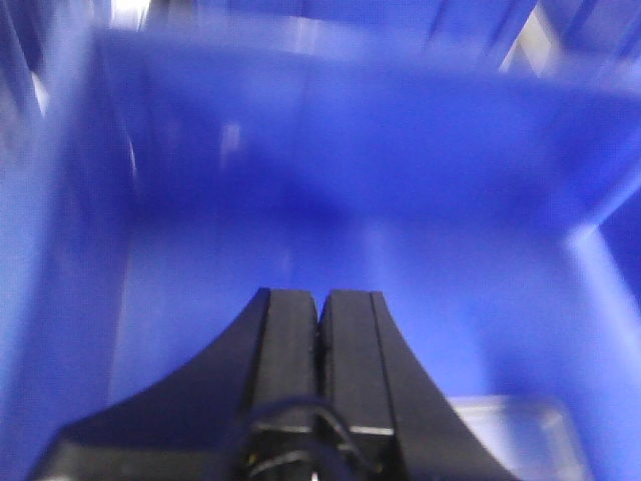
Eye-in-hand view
Query: Measure the blue box at column 331, row 180 to the silver tray at column 511, row 427, straight line.
A: 11cm
B: 22cm
Result: B
Query: How do the blue box at column 331, row 180 and point column 77, row 245 compare, which is closer to the camera?
A: point column 77, row 245
B: the blue box at column 331, row 180
Result: A
Query: Can you see whether point column 102, row 124 or the silver tray at column 511, row 427 is farther from the camera?
A: point column 102, row 124
B: the silver tray at column 511, row 427
Result: B
